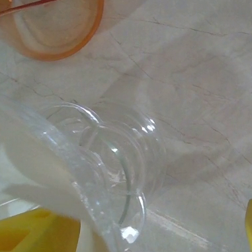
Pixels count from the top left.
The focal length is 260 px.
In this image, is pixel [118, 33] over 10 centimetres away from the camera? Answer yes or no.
yes

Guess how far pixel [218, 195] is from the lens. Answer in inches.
Estimated at 9.0 inches.

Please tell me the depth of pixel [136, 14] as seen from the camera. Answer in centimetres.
It's roughly 23.4 centimetres from the lens.

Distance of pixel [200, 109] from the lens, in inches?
Maybe 8.9 inches.

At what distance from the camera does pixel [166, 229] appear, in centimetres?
Looks like 24.2 centimetres.

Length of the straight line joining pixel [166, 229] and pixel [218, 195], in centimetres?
It comes to 5.8 centimetres.

